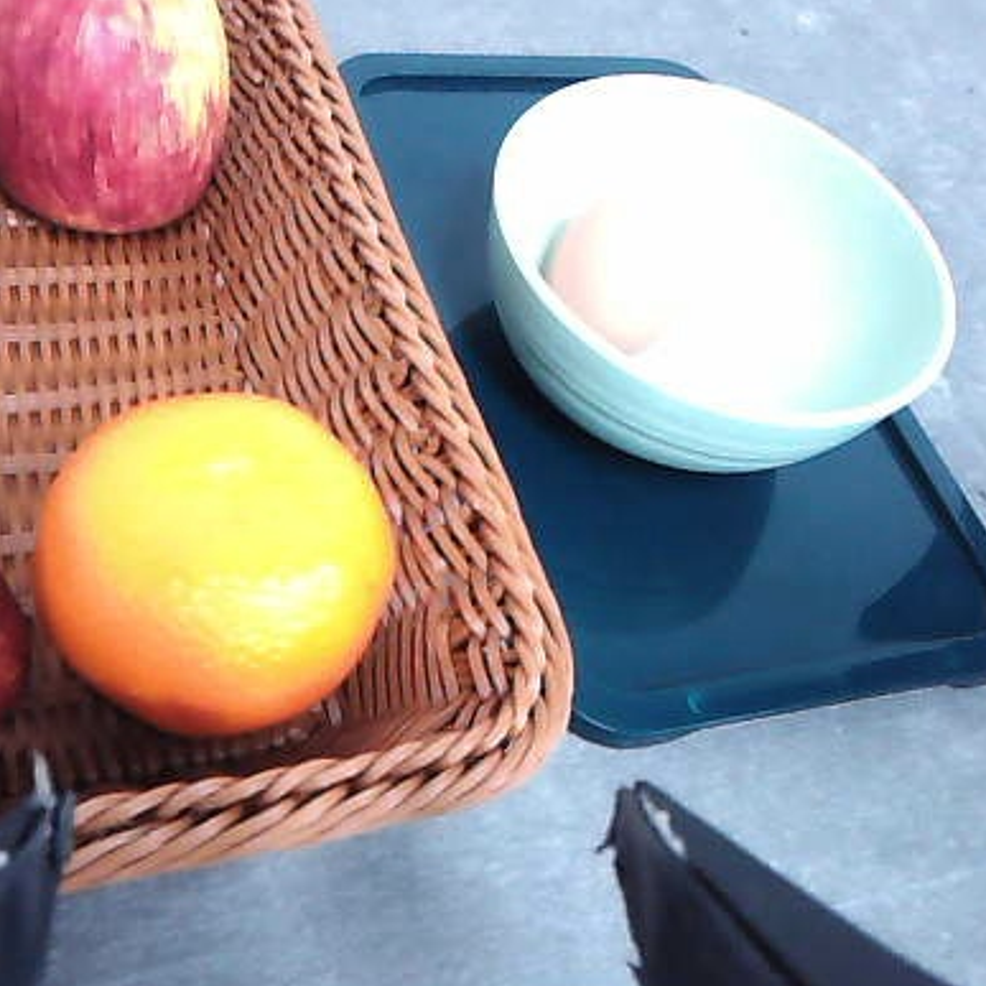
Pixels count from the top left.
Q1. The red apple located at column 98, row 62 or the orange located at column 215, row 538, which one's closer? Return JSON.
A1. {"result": "orange"}

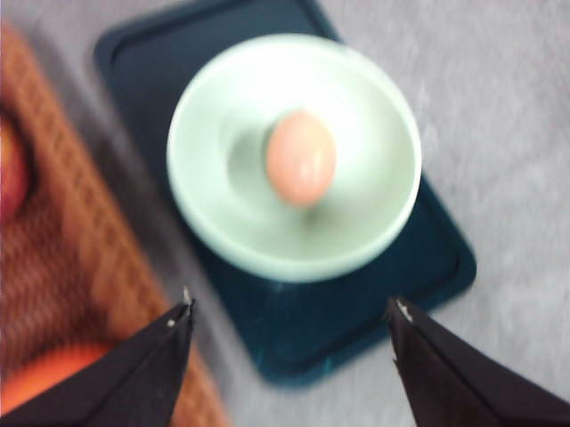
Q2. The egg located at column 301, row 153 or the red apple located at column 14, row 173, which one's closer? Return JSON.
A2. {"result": "red apple"}

